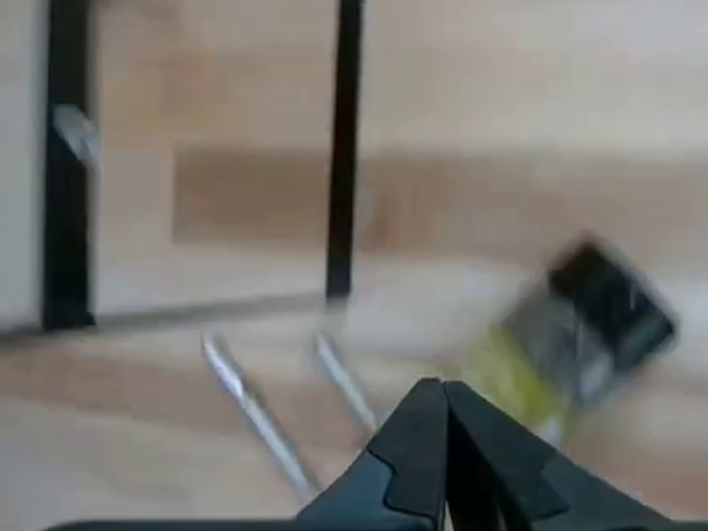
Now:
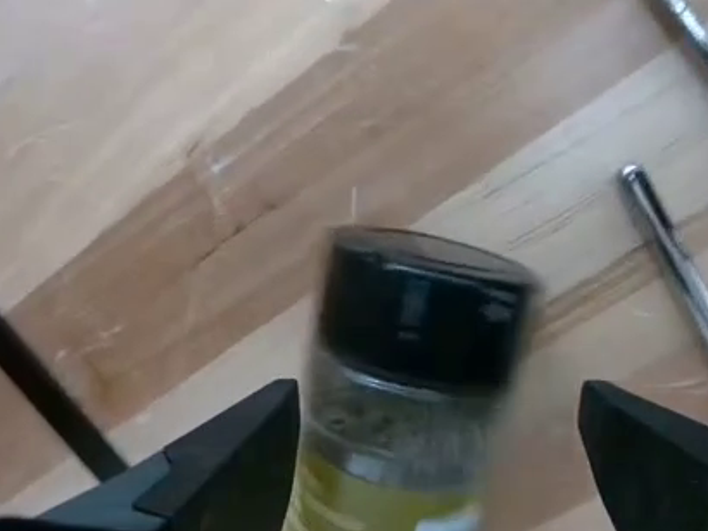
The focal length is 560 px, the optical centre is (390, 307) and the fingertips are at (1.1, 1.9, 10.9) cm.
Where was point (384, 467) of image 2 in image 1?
[544, 355]
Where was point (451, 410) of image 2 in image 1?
[597, 347]
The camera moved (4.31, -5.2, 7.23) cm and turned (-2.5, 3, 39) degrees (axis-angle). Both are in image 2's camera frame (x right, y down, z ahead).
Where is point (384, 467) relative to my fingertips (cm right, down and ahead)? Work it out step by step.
Match in image 1: (544, 355)
Lens distortion: small
With the camera's turn undone = (544, 355) rotated by (2.5, -3, -39) degrees = (503, 235)
Shift in y = 235 - 467 = -232 px
Pixels from centre = 235 - 307 = -72 px
Depth = (focal length * move down - pixels from centre * move ahead) / shift = (560 * (-5.2) - (-72) * 7.23) / (-232) = (-2912 - (-520.56)) / (-232) = -2391.44 / (-232) = 10.3 cm
Right of the camera = (x - centre x) * depth / focal length = (384 - 390) * 10.3 / 560 = -0.1 cm
Down from the camera = (y - centre y) * depth / focal length = (467 - 307) * 10.3 / 560 = 2.9 cm
From the fingertips = (right, down, depth) - fingertips = (-0.1, 2.9, 10.3) - (1.1, 1.9, 10.9) = (-1.2, 1.0, -0.6) cm
Between the fingers? yes
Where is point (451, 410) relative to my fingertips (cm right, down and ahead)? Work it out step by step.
Match in image 1: (597, 347)
Lens distortion: small
With the camera's turn undone = (597, 347) rotated by (2.5, -3, -39) degrees = (538, 196)
Shift in y = 196 - 410 = -214 px
Pixels from centre = 196 - 307 = -111 px
Depth = (focal length * move down - pixels from centre * move ahead) / shift = (560 * (-5.2) - (-111) * 7.23) / (-214) = (-2912 - (-802.53)) / (-214) = -2109.47 / (-214) = 9.9 cm
Right of the camera = (x - centre x) * depth / focal length = (451 - 390) * 9.9 / 560 = 1.1 cm
Down from the camera = (y - centre y) * depth / focal length = (410 - 307) * 9.9 / 560 = 1.8 cm
From the fingertips = (right, down, depth) - fingertips = (1.1, 1.8, 9.9) - (1.1, 1.9, 10.9) = (0.0, -0.1, -1.0) cm
Between the fingers? yes
